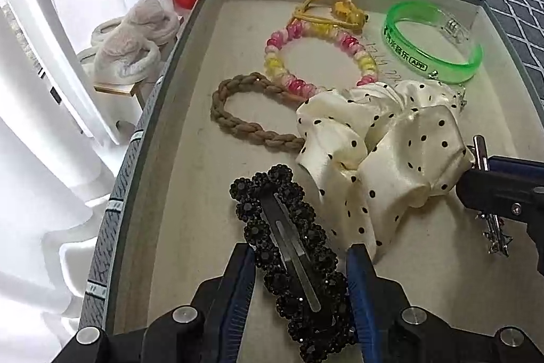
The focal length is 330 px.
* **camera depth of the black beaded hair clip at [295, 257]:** 120 mm.
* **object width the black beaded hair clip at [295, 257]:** 27 mm.
